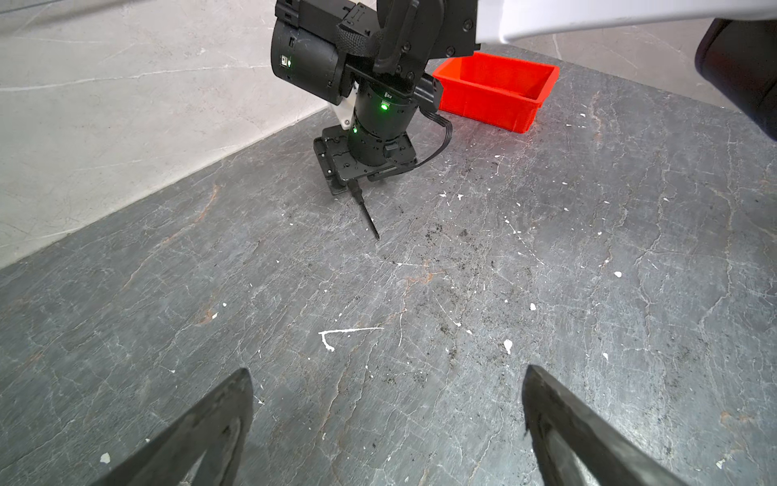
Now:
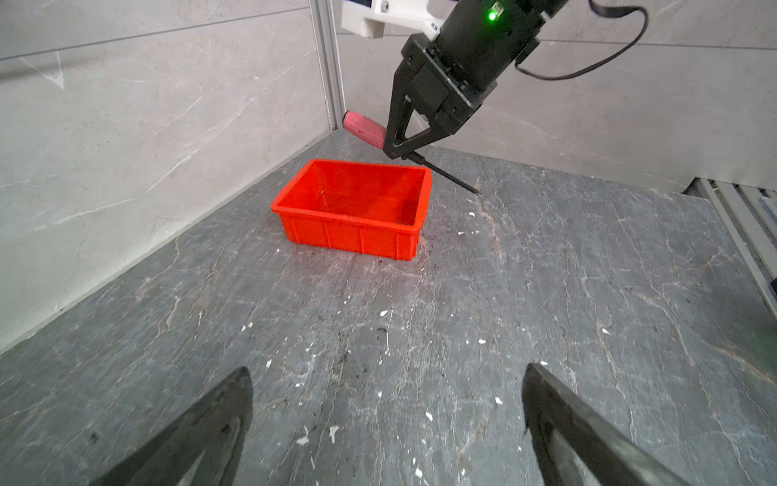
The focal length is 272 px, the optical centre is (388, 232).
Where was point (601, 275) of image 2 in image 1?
[682, 171]
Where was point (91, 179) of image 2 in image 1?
hidden
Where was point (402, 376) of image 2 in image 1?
[504, 186]
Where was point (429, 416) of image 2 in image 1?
[518, 204]
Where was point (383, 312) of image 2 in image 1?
[496, 156]
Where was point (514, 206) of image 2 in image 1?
[625, 116]
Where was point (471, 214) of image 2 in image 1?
[582, 115]
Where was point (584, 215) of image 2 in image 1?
[693, 133]
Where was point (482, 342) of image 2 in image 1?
[564, 183]
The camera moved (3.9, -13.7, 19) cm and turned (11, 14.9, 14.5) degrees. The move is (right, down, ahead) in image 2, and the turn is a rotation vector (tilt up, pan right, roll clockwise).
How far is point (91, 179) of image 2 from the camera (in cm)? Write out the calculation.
Match in image 1: hidden, so can't triangulate
Depth ≈ 34.3 cm
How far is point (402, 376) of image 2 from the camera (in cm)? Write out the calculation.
Match in image 1: (504, 186)
Lens distortion: small, but non-square pixels can throw off triangulation
Depth ≈ 25.4 cm
